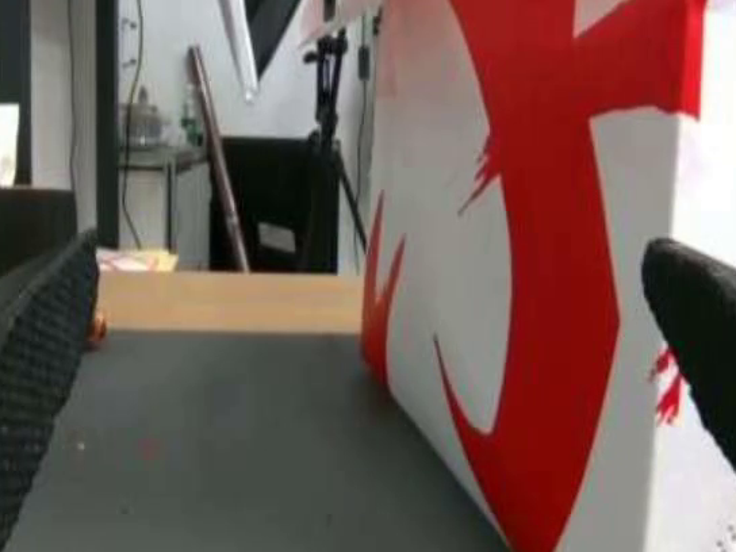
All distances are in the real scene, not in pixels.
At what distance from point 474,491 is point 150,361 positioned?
0.888 feet

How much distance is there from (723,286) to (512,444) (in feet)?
0.493

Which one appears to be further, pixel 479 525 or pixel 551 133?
pixel 479 525

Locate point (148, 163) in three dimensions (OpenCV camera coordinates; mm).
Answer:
(-631, -242, 1837)

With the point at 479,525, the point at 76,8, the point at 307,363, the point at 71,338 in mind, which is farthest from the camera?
the point at 76,8

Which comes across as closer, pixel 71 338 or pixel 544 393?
pixel 71 338

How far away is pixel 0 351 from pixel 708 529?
0.182m

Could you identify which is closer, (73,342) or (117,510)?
(73,342)

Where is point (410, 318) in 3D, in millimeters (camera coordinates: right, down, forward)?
(21, 16, 340)

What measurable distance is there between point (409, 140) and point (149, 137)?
1766 millimetres

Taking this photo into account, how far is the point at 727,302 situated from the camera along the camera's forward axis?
0.103m

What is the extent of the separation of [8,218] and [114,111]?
0.744 metres

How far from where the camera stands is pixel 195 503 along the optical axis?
0.993 ft

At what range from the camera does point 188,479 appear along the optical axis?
32.0cm

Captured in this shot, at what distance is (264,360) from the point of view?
483 millimetres

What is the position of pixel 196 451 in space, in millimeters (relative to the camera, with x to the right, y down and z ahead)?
(-91, 69, 346)

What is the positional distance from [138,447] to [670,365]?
0.882 ft

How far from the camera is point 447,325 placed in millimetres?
298

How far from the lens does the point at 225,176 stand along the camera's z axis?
8.838 ft

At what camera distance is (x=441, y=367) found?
30.6 cm

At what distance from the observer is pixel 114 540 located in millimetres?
273

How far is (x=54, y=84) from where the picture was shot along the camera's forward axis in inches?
41.87

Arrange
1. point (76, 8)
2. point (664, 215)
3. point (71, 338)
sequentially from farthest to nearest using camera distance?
point (76, 8), point (664, 215), point (71, 338)
